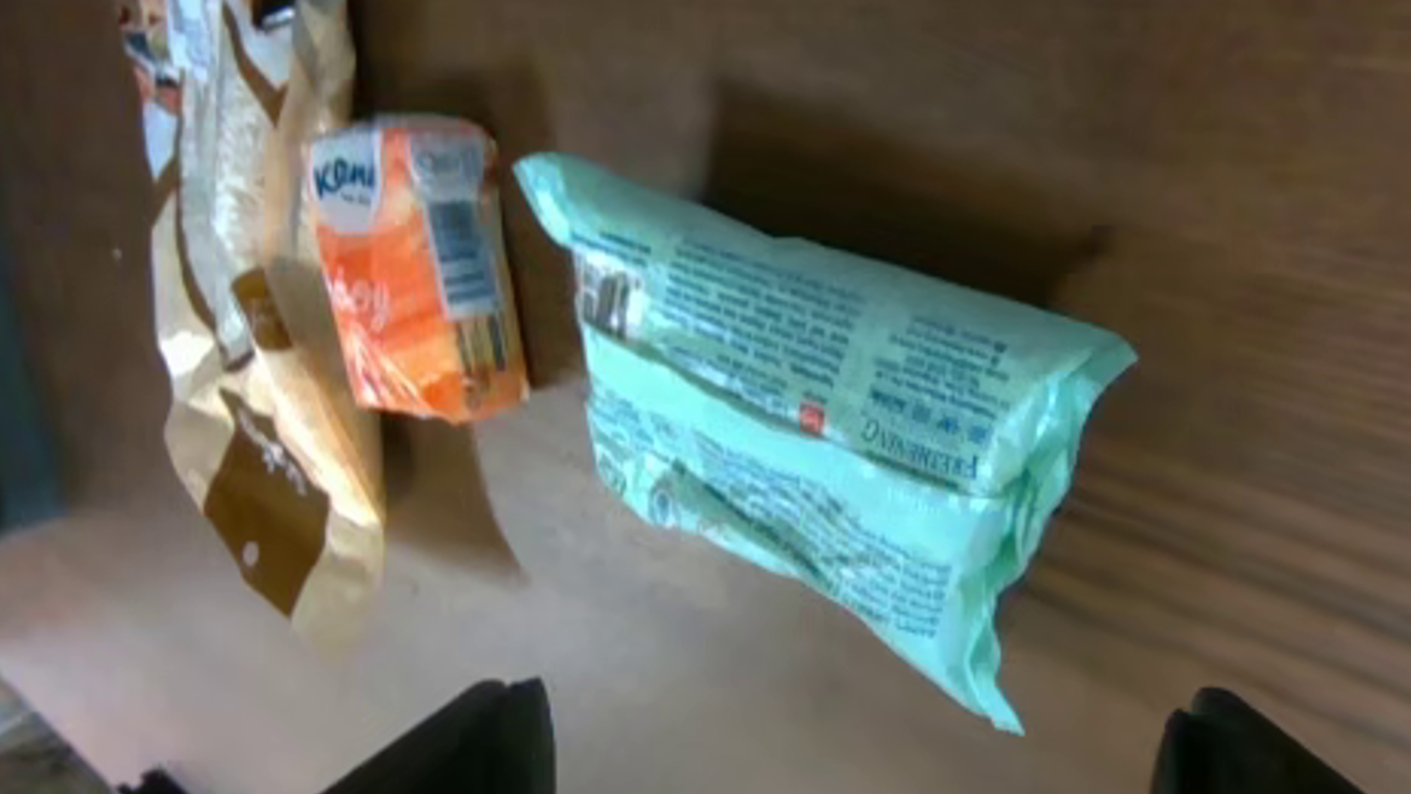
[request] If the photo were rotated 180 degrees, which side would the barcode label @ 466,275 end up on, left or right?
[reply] Right
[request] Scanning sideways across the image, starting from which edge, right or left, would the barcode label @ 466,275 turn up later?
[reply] Right
